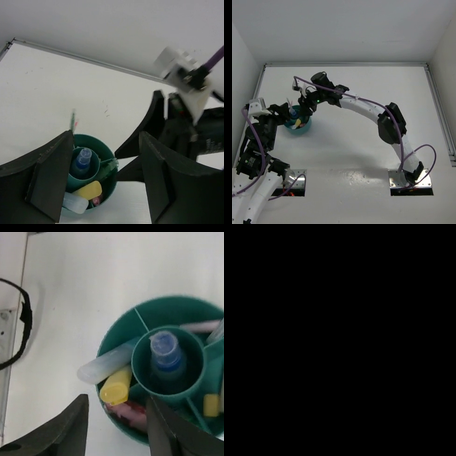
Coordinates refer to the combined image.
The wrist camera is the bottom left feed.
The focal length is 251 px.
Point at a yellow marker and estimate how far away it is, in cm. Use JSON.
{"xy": [116, 386], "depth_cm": 21.3}
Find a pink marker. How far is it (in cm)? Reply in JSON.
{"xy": [130, 412], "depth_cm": 23.3}
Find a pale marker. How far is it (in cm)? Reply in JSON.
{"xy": [104, 364], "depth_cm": 23.7}
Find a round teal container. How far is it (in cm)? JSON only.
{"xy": [181, 303], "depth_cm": 26.3}
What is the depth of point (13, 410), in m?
0.373
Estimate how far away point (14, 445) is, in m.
0.077
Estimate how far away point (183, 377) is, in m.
0.223
